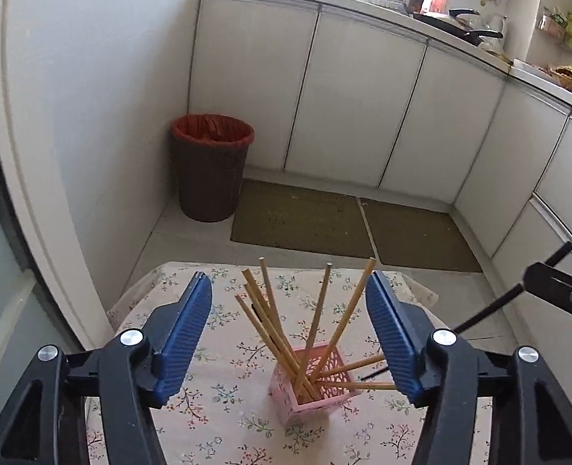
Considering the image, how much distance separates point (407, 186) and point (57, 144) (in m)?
1.246

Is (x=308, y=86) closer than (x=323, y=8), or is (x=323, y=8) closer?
(x=323, y=8)

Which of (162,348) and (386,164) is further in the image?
(386,164)

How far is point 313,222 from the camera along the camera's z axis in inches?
44.15

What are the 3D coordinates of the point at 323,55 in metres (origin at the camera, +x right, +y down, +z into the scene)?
(0.124, -0.587, 0.895)

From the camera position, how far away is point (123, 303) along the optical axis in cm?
50.1

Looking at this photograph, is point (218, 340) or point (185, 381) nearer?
point (185, 381)

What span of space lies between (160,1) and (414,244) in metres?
1.174

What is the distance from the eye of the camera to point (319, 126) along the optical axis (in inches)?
42.13

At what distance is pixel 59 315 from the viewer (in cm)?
26.3

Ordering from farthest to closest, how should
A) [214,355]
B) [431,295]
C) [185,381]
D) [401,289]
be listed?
1. [431,295]
2. [401,289]
3. [214,355]
4. [185,381]

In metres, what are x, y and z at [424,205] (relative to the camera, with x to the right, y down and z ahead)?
(0.636, -0.116, 1.305)

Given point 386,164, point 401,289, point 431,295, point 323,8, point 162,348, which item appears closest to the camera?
point 162,348

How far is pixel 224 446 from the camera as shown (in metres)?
0.304

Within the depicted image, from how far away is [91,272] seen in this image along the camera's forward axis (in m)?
0.543

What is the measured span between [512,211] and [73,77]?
1290 millimetres

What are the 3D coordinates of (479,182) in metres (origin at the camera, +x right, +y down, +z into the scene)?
(0.821, -0.194, 1.098)

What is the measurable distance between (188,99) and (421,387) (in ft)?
3.729

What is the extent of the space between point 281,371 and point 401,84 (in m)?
1.018

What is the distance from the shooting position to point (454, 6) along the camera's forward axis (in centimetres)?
110.1

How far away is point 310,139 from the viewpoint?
1105 mm

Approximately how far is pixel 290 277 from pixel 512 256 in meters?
0.867

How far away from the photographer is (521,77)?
783 millimetres
